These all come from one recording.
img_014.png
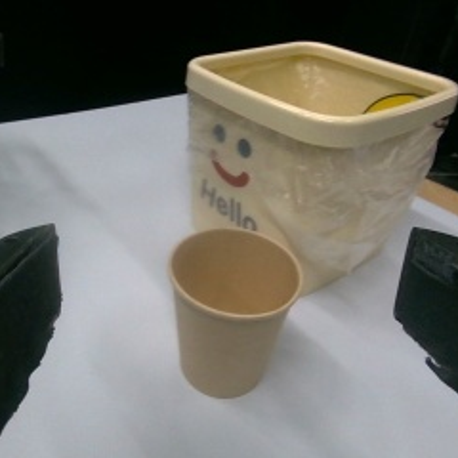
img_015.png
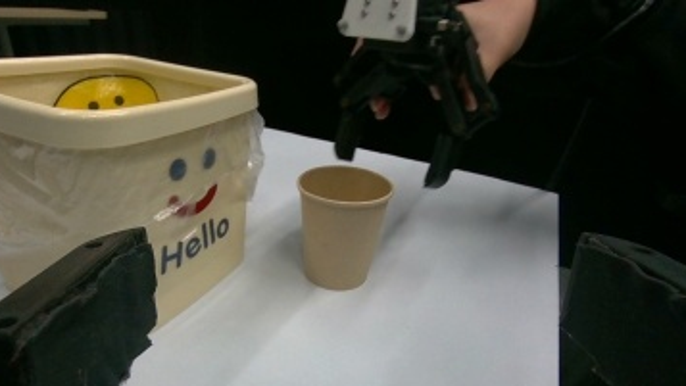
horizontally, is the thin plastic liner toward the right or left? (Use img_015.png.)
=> left
